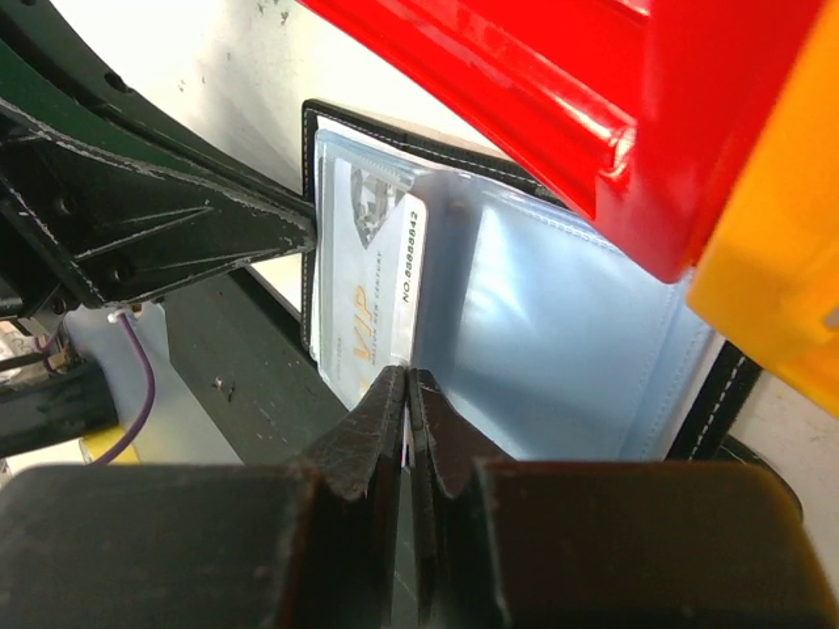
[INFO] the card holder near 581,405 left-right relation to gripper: right
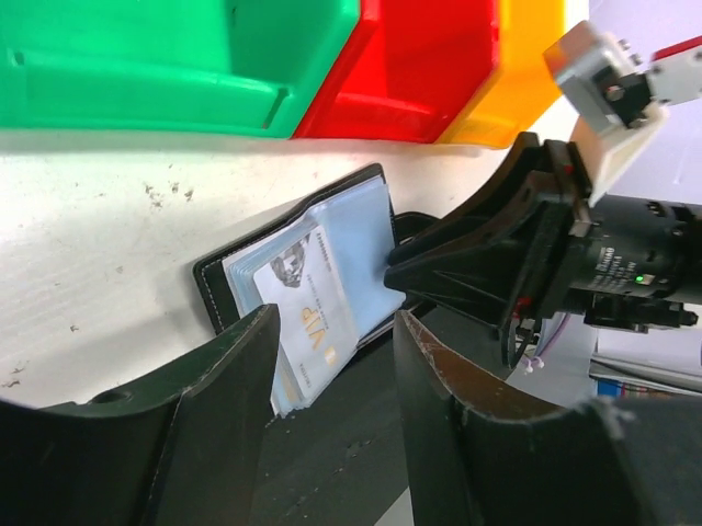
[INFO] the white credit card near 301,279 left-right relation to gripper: left
